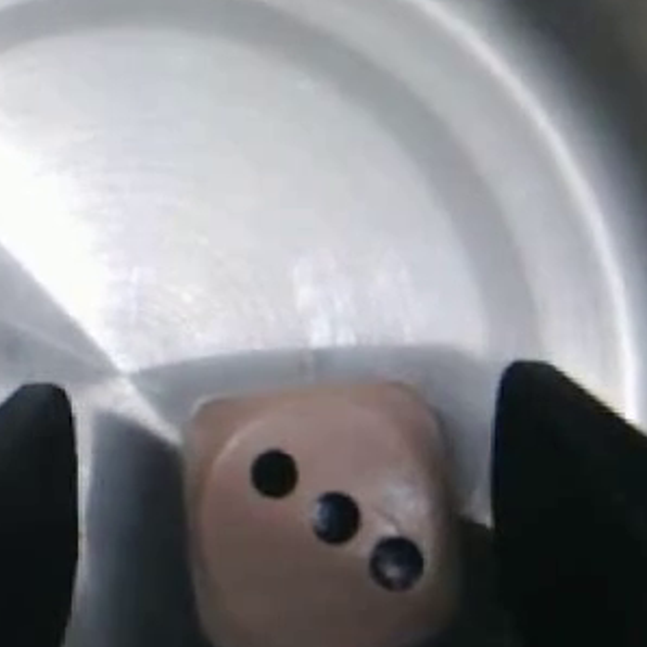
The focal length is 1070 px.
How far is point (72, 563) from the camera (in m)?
0.114
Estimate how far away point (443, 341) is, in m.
0.150
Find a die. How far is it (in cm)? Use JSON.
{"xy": [318, 489], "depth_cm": 11.8}
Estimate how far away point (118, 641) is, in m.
0.145
